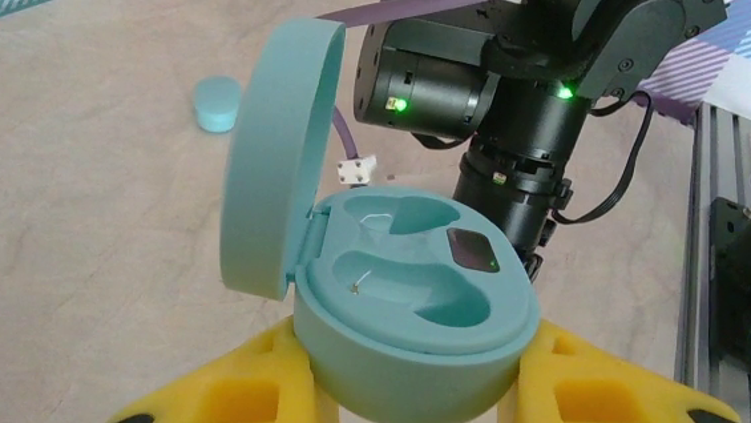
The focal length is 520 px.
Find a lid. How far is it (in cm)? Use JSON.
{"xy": [275, 162], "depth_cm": 6.4}
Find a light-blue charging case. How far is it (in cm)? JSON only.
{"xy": [414, 337], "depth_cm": 6.8}
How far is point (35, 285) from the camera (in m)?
0.333
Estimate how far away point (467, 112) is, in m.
0.254
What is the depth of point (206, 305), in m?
0.347
